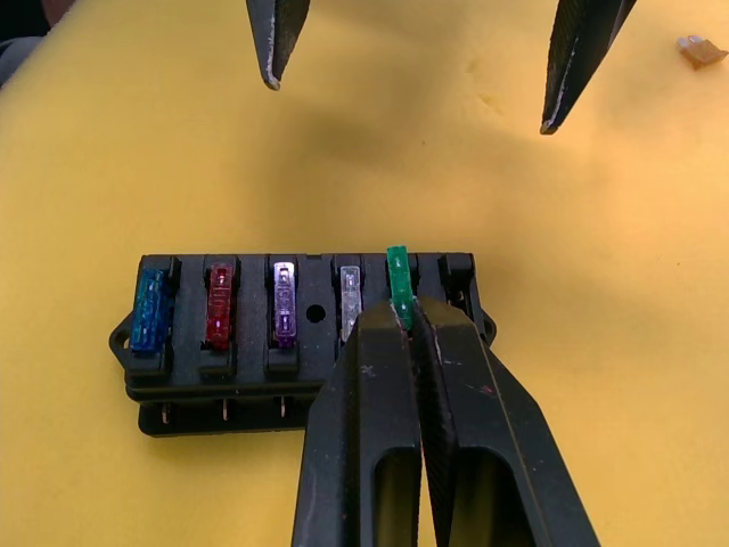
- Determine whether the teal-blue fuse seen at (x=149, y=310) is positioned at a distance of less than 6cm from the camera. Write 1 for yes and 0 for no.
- 0
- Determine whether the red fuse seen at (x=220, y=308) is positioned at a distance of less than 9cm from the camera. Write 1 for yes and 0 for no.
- 0
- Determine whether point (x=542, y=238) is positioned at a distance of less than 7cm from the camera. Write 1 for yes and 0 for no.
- 0
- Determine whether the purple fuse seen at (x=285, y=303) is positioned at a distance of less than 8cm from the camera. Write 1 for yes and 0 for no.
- 0
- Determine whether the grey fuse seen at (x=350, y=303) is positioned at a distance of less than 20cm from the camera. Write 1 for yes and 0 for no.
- 1
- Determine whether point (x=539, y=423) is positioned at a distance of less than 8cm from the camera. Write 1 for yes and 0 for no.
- 1
